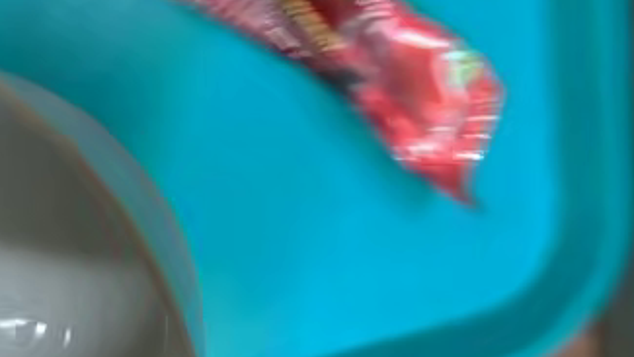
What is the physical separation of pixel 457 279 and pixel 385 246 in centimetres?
3.0

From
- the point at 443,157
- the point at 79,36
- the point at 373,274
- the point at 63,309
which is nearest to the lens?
the point at 63,309

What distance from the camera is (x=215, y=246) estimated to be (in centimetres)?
18.9

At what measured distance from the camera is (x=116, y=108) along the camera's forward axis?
0.561 ft

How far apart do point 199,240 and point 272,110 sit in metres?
0.044

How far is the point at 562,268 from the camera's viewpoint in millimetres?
230

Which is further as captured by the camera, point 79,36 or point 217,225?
point 217,225

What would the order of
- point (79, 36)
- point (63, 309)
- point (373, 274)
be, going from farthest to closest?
point (373, 274), point (79, 36), point (63, 309)

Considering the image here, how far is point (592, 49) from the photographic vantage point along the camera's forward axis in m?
0.214

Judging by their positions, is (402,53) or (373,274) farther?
(373,274)

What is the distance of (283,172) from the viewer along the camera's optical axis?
0.633 ft

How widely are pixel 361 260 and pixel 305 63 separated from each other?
0.065m

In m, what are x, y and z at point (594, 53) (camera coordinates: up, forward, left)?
(0.039, 0.214, -0.084)

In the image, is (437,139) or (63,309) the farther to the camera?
(437,139)

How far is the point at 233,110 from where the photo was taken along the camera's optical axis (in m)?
0.184

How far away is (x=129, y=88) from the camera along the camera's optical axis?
172mm

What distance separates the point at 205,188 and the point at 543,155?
0.115 meters

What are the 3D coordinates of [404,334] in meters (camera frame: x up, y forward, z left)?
(-0.052, 0.218, -0.028)

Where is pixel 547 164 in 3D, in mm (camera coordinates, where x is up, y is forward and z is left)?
(5, 228, -75)

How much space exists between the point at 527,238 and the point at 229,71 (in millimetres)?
118

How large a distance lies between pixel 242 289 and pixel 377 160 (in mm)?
58

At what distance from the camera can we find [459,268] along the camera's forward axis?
0.222 metres

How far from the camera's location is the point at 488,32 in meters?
0.211
